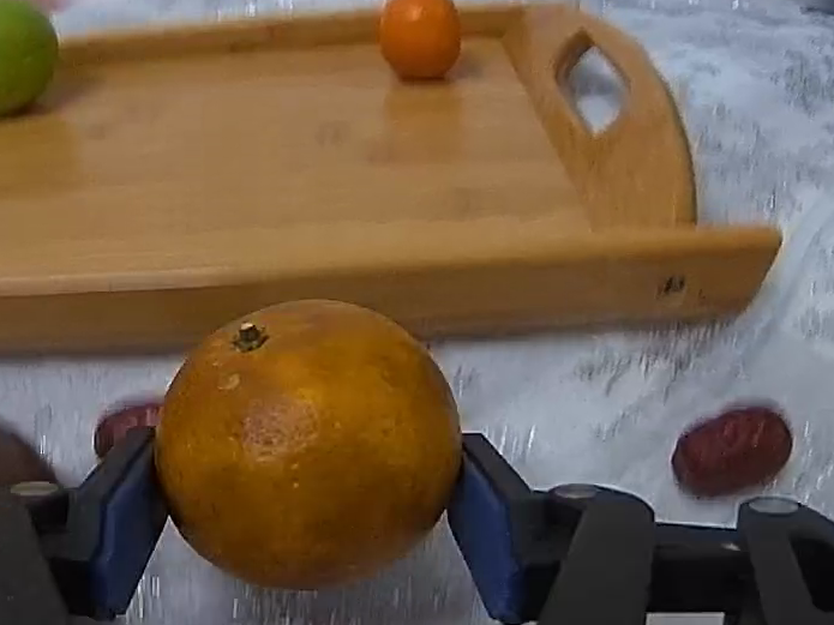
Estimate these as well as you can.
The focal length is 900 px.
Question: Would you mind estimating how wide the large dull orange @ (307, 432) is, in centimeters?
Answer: 4.3 centimeters.

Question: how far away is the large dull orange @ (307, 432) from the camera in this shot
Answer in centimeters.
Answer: 11.6 centimeters.

